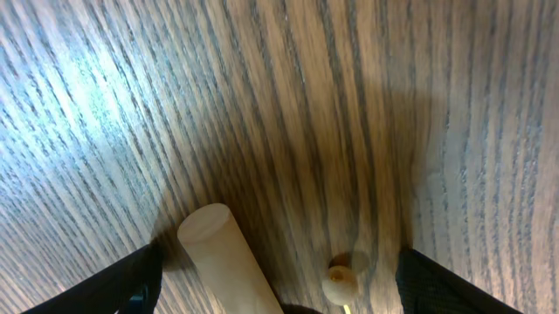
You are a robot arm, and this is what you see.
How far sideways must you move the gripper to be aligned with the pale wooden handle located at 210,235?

left by 0.017 m

